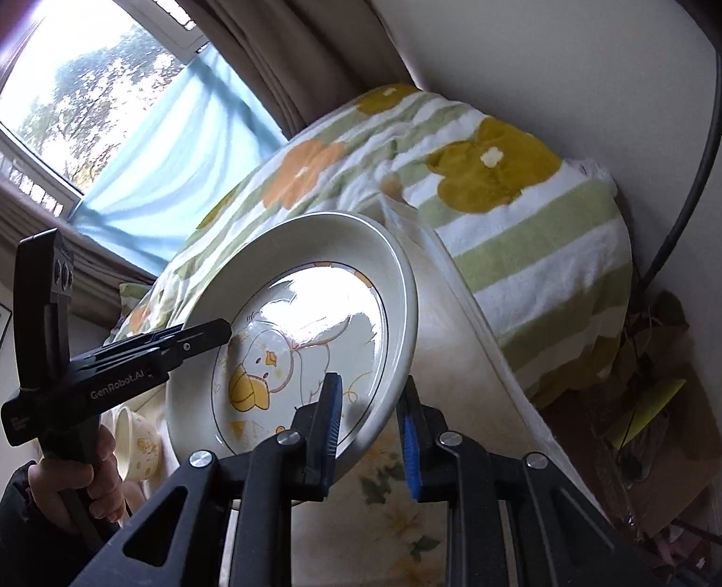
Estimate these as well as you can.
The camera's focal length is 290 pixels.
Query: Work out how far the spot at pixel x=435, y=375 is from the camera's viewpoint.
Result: About 17.4 centimetres.
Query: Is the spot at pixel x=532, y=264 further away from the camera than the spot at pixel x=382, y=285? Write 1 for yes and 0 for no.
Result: 1
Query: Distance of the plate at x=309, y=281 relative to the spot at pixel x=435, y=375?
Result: About 9.9 centimetres.
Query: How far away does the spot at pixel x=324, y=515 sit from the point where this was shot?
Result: About 16.2 centimetres.
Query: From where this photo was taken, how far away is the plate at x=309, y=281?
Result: About 17.5 centimetres.
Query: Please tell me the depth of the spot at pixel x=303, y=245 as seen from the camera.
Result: About 17.9 centimetres.
